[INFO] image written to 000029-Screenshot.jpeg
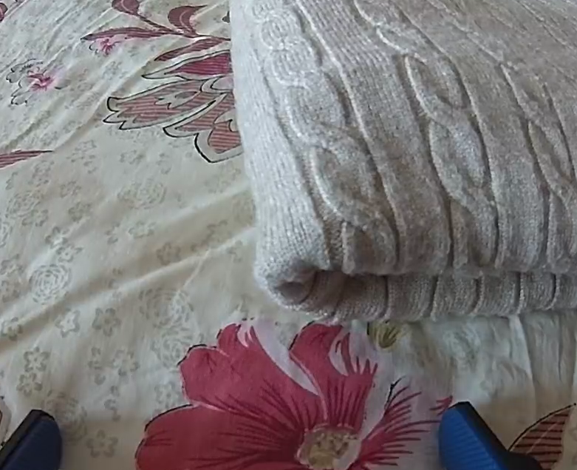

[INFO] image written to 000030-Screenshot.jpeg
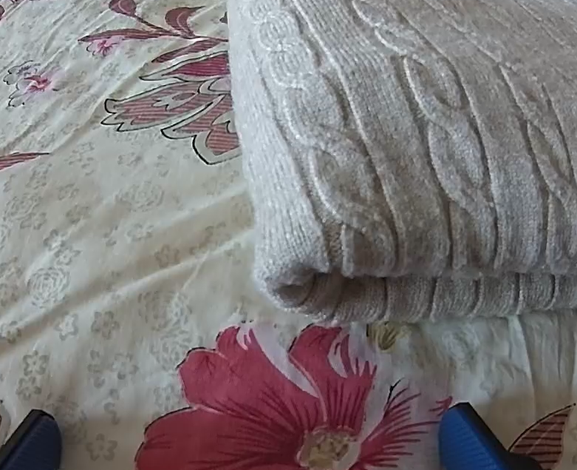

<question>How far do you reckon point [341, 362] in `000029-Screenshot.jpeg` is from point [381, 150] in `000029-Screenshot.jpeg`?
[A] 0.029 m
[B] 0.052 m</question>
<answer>[B]</answer>
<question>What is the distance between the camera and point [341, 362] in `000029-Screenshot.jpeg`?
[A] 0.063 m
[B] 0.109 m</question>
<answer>[B]</answer>
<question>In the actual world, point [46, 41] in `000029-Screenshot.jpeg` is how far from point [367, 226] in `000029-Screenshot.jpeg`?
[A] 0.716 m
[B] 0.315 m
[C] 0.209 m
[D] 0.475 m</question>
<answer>[C]</answer>
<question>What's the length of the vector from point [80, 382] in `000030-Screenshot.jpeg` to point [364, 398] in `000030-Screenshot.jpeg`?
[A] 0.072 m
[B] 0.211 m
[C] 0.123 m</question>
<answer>[A]</answer>
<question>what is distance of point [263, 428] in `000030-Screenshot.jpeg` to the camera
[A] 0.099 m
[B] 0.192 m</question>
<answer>[A]</answer>
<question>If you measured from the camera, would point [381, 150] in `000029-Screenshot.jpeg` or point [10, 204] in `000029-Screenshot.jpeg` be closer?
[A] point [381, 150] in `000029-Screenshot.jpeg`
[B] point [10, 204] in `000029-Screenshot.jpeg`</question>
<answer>[A]</answer>
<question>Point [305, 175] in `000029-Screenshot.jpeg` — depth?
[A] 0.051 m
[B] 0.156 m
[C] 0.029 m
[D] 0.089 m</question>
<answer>[D]</answer>
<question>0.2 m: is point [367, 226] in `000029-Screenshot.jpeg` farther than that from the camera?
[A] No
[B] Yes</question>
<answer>[A]</answer>
